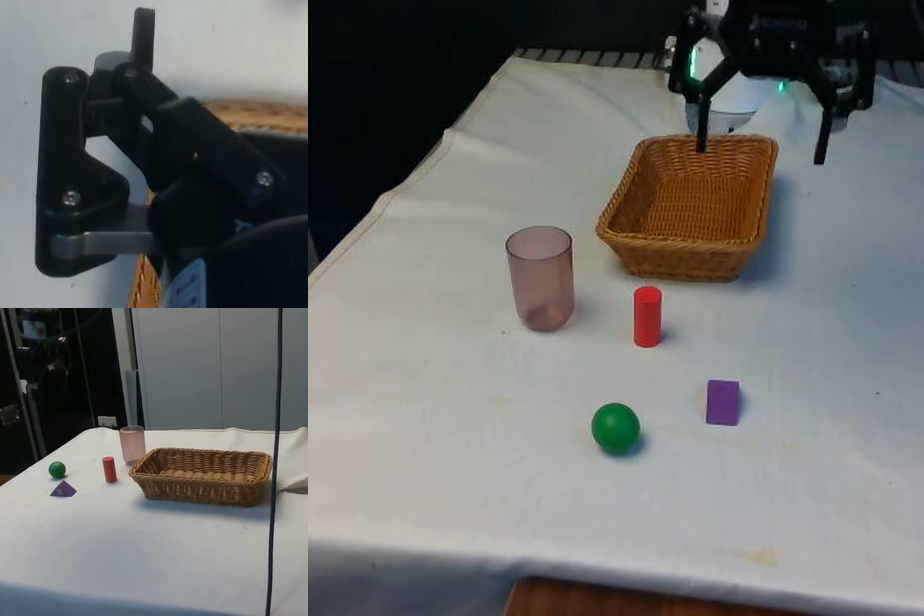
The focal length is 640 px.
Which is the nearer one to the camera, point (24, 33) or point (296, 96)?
point (24, 33)

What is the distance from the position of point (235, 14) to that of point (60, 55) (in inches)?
5.62

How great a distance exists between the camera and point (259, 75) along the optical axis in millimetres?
532

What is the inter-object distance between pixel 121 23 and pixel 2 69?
104mm

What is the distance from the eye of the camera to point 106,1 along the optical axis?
0.488 metres

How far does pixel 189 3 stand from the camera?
49.1 centimetres

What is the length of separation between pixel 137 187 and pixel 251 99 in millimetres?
134

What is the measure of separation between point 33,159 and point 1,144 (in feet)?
0.100

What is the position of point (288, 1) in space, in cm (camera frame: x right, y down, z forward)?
(10.4, -11.8, 49.3)

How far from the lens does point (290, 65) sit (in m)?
0.527

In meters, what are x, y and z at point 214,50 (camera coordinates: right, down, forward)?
(0.049, -0.084, 0.517)

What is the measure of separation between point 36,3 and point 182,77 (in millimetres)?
131

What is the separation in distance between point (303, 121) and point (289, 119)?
0.010 metres

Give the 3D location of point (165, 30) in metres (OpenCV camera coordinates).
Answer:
(0.009, -0.098, 0.503)

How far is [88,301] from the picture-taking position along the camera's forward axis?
68.8 centimetres

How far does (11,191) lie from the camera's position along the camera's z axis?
1.951 ft

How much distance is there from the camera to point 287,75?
20.97 inches

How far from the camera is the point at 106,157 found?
57.4 centimetres

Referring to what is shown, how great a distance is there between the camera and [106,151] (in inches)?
22.44
